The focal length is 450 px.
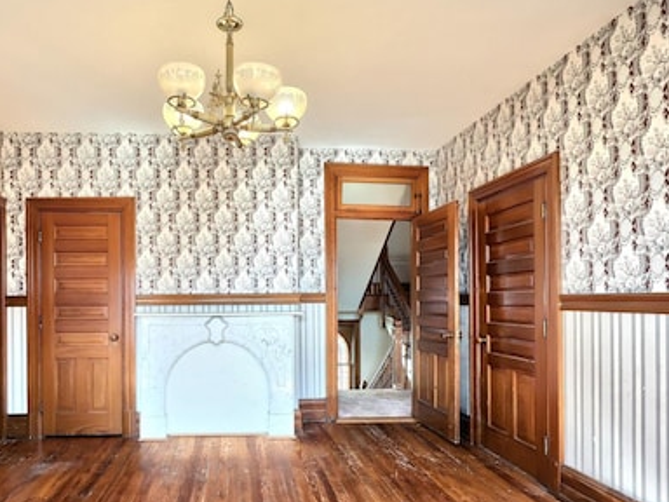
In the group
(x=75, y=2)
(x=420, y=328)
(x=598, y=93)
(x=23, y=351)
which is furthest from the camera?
(x=420, y=328)

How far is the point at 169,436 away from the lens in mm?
3647

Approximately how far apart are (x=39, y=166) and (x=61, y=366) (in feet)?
6.00

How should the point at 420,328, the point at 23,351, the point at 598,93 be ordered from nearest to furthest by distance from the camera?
the point at 598,93, the point at 23,351, the point at 420,328

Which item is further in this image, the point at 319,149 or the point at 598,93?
the point at 319,149

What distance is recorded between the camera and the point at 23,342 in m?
3.56

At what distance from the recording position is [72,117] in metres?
3.53

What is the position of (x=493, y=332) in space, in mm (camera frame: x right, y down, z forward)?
(1216, 661, 3744)

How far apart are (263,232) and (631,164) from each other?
2696mm

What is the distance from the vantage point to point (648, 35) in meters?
2.62

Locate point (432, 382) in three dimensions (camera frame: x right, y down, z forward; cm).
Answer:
(87, 122, 421)

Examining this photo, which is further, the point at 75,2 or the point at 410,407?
the point at 410,407

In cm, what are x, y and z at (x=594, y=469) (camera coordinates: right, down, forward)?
(144, 125, 269)

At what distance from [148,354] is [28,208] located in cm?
171

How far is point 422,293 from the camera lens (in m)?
4.50

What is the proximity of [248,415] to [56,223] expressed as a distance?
2.45 m

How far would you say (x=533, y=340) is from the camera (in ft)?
10.7

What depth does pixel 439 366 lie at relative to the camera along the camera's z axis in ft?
13.5

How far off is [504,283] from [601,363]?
3.31 feet

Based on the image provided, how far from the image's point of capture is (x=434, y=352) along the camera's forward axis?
4.21 m

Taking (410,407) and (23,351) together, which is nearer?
(23,351)

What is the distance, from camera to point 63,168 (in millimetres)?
3821

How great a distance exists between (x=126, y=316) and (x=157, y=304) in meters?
0.30
